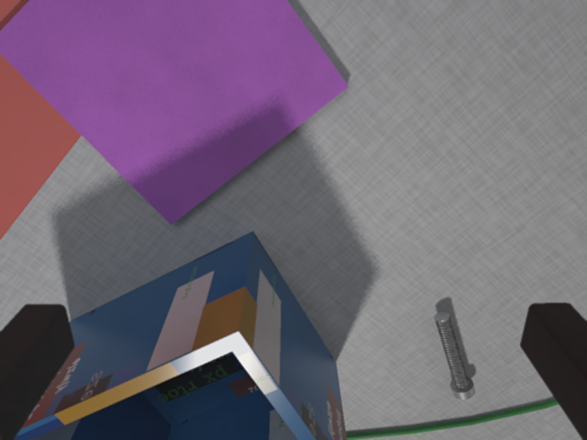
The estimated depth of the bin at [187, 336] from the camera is 17.3 centimetres.
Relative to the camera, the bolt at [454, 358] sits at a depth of 25.1 centimetres.
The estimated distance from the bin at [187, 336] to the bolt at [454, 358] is 15.0 centimetres.
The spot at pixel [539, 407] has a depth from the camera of 27.5 centimetres.
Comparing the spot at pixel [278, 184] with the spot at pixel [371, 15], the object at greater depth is the spot at pixel [278, 184].
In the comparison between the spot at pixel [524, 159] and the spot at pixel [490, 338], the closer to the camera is the spot at pixel [524, 159].
